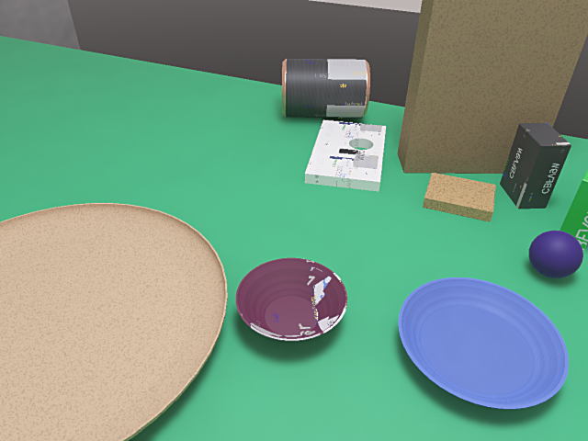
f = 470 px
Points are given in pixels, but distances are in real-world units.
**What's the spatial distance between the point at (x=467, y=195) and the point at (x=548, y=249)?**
11.0 cm

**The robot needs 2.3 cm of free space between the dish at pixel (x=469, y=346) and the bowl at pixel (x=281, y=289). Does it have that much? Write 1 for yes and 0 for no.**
1

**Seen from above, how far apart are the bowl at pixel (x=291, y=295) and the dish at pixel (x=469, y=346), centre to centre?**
13.4 cm

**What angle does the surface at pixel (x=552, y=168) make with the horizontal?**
90°

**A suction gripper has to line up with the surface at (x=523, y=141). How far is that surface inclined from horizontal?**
90°

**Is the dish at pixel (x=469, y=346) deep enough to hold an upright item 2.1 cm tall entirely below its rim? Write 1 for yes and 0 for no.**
0

